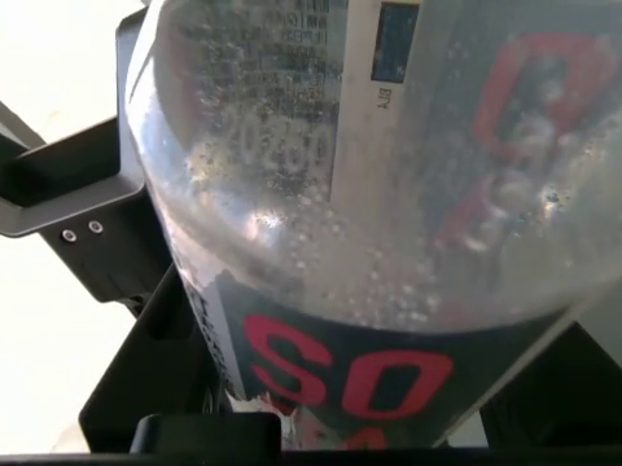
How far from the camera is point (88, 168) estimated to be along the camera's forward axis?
25.1cm

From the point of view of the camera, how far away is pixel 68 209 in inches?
9.94

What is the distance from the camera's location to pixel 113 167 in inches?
9.71

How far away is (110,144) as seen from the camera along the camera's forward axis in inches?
9.68

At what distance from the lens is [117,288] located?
295mm

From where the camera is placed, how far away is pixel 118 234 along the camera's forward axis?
26.8 cm

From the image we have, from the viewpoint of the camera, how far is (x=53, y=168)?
258mm
